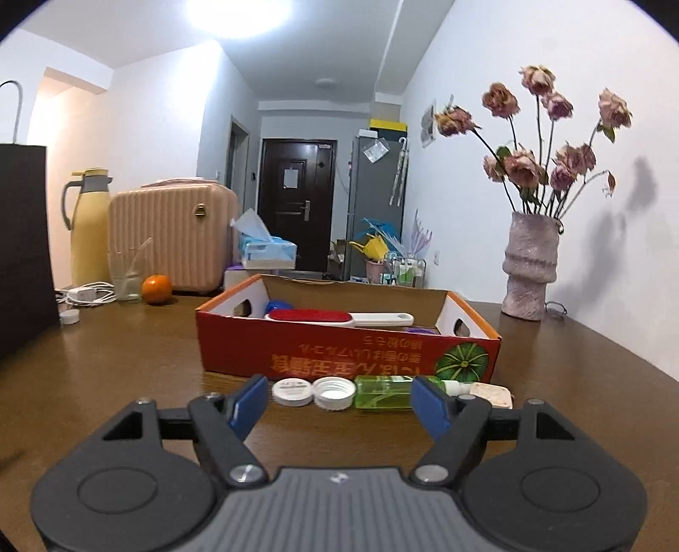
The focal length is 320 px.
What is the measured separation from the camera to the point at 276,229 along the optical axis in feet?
15.337

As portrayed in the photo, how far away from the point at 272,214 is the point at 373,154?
2.235 meters

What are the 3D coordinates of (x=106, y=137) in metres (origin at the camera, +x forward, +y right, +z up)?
(2.218, -2.414, 1.739)

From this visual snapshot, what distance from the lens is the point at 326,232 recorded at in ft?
15.428

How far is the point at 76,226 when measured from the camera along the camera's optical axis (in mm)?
545

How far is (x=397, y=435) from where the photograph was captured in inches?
9.92

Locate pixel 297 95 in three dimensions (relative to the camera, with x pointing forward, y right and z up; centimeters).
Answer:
(373.8, -62.0, 300.0)

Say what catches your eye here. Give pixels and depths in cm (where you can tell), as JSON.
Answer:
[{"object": "orange cardboard box", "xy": [348, 359], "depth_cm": 30.8}, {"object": "ribbed white cap", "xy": [334, 393], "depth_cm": 28.7}, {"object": "brown table", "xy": [127, 374], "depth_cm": 29.3}, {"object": "red-and-white brush", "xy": [340, 319]}, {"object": "flat white lid", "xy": [292, 392], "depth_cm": 29.3}, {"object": "pale flat packet", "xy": [490, 395]}]

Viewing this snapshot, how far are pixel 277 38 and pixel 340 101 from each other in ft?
6.035

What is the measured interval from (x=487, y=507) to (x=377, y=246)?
2737mm

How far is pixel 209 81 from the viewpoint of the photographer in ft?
7.296

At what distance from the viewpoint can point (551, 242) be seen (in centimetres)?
55.7

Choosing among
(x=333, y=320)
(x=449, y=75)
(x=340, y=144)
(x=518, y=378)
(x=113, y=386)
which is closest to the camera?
(x=113, y=386)

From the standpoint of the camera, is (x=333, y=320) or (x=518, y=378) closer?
(x=518, y=378)

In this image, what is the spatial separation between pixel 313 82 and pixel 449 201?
2.882 m

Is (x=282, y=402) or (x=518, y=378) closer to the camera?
(x=282, y=402)

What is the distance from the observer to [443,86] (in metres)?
1.704

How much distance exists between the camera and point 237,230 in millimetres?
605
